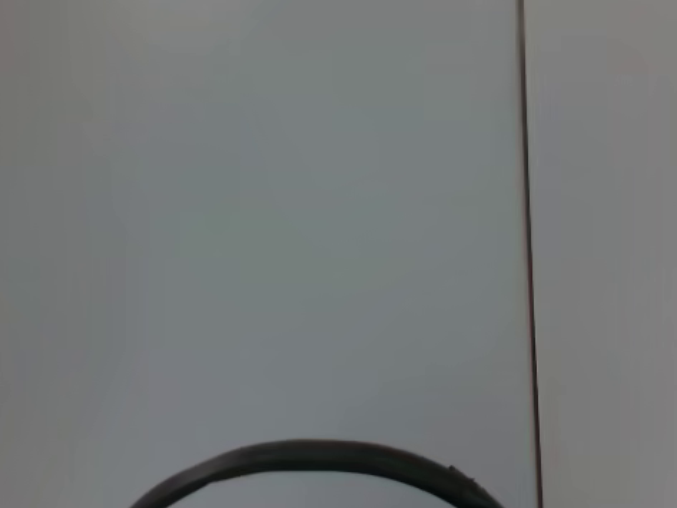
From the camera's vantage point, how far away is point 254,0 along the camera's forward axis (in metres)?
0.474

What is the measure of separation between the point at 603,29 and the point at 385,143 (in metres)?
0.119

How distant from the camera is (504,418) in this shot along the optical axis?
0.424 metres

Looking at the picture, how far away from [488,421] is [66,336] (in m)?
0.248

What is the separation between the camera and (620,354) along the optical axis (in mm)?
409

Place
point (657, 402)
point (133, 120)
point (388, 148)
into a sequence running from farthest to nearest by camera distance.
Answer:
point (133, 120) → point (388, 148) → point (657, 402)

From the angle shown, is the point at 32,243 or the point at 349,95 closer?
the point at 349,95

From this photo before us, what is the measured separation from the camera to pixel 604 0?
1.367 ft

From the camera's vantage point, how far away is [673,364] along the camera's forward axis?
0.402 meters

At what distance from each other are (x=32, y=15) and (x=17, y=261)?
148 millimetres

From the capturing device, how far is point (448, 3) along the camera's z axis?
1.443ft

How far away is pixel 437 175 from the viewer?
0.438 meters

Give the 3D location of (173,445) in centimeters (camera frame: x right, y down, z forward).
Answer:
(-9.1, 10.6, 48.3)

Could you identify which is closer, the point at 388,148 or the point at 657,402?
the point at 657,402

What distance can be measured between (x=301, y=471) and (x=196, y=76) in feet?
0.733

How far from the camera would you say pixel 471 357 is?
0.430 m

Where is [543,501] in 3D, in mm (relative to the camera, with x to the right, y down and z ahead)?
(98, 118, 418)

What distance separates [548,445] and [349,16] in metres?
0.240

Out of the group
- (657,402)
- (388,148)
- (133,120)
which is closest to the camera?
(657,402)

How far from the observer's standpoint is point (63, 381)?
1.665 ft

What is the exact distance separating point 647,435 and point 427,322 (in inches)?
4.51

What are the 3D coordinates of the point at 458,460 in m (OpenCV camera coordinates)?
(0.059, 0.102, 0.431)
